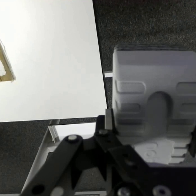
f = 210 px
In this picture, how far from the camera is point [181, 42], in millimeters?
Roughly 1107 millimeters.
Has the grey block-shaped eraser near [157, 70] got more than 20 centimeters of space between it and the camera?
No.
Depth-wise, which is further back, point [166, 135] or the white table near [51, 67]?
The white table near [51, 67].
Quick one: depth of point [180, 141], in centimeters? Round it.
Roughly 14 centimeters.
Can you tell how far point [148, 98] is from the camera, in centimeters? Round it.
Roughly 13 centimeters.
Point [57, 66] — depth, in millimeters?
Roughly 417 millimeters.
